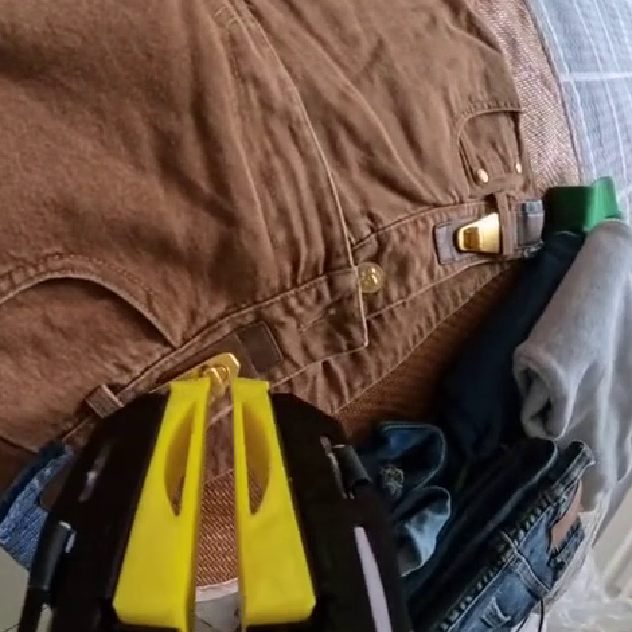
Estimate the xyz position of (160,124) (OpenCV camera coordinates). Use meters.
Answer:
(-0.090, -0.124, 0.212)

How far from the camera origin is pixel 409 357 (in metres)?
0.416

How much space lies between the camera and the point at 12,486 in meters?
0.202

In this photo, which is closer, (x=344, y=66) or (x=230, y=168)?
(x=230, y=168)

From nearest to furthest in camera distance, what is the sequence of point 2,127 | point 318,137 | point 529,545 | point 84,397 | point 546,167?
point 2,127, point 84,397, point 318,137, point 529,545, point 546,167

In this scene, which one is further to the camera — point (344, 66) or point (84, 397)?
point (344, 66)

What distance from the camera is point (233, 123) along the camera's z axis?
0.227 m

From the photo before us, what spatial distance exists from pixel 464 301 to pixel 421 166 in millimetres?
160

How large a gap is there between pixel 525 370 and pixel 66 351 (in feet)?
1.467

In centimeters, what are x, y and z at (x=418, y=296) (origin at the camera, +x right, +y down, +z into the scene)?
(10.5, -2.2, 38.5)

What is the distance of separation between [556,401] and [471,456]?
0.124 metres

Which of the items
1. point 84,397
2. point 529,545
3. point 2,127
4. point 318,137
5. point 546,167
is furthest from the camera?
point 546,167

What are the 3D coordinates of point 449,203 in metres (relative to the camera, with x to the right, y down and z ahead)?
(0.140, -0.118, 0.385)

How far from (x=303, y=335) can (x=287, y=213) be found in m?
0.098

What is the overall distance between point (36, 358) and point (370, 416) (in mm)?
332

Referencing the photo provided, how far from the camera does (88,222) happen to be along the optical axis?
20.6cm

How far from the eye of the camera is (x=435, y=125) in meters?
0.360

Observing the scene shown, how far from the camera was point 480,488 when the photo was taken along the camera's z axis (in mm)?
411

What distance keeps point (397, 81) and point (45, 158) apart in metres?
0.305

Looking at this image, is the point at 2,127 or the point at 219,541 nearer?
the point at 2,127

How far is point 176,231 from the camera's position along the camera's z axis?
0.238 meters

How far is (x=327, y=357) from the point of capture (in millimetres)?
321

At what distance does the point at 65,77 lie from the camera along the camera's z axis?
0.175 metres
